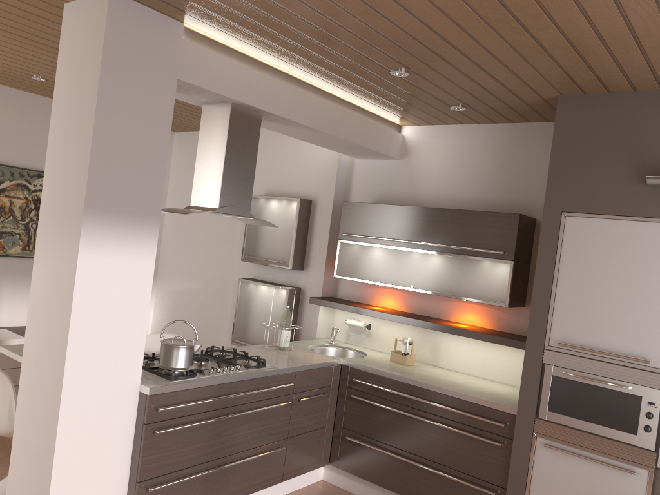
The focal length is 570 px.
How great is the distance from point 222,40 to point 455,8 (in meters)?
1.30

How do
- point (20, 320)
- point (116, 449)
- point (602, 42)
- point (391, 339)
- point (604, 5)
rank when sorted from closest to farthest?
point (604, 5) → point (602, 42) → point (116, 449) → point (391, 339) → point (20, 320)

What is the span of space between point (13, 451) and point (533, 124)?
362 centimetres

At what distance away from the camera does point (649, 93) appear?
2933 mm

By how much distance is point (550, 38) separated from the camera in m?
2.43

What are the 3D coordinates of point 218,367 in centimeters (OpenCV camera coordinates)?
(-63, 68, 322)

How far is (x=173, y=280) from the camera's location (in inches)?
242

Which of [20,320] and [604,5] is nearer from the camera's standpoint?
[604,5]

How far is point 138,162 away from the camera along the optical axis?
270 cm

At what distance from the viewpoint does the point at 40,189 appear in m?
5.22

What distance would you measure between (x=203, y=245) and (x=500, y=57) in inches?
154

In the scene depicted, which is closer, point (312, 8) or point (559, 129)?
point (312, 8)

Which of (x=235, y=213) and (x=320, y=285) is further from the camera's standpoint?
(x=320, y=285)

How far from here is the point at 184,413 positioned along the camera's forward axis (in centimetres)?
298

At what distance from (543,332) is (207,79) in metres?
2.28

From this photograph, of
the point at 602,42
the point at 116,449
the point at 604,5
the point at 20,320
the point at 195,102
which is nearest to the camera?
the point at 604,5

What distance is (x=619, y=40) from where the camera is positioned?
93.1 inches

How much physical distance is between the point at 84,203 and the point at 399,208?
226cm

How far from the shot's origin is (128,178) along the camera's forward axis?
8.75ft

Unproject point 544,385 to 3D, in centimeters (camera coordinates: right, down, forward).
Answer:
(118, 76, 316)

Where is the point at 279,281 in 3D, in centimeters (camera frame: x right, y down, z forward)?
(-44, 30, 501)

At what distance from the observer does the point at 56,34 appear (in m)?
3.25

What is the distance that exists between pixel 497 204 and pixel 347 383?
1.63 m
